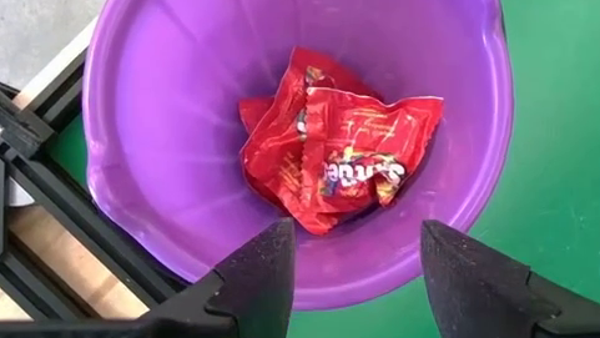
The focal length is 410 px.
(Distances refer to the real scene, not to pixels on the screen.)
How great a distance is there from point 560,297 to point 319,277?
106 mm

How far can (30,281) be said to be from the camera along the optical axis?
26.9cm

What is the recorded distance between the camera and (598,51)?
0.29 meters

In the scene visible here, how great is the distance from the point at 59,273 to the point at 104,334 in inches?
11.40

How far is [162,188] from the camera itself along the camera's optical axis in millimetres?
178

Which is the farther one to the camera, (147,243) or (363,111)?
(363,111)

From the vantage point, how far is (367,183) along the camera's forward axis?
21.5 centimetres

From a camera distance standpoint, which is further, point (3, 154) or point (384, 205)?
point (3, 154)

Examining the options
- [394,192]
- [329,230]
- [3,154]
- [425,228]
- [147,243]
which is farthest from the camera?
[3,154]

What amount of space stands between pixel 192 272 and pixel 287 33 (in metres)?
0.15

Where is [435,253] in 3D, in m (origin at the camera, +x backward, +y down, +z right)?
(-0.093, 0.020, 0.032)

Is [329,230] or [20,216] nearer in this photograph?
[329,230]

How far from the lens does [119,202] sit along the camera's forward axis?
0.15 m

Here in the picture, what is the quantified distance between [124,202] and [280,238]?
0.275 feet

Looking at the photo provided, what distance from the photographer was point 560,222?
0.28 metres

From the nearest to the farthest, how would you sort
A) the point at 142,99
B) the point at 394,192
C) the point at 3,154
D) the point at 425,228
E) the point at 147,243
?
the point at 425,228
the point at 147,243
the point at 142,99
the point at 394,192
the point at 3,154

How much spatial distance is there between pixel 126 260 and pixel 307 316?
0.13m

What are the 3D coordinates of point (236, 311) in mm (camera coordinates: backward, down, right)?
(-61, 21, -9)

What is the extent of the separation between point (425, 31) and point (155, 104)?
13.2cm

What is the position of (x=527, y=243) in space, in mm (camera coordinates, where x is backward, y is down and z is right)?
(-280, 54, 163)

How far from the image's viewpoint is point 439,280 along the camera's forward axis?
0.299 ft

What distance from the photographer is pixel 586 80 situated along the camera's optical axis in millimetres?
287

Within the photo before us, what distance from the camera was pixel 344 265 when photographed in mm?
169
